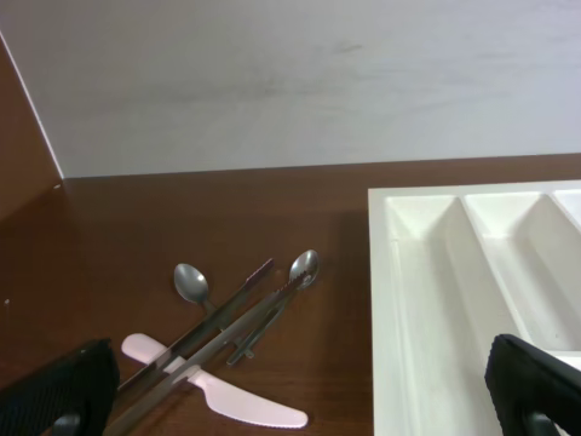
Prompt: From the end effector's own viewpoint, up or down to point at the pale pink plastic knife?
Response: down

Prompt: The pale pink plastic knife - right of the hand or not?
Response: Nope

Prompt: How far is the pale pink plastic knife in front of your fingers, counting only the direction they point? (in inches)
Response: 4.7

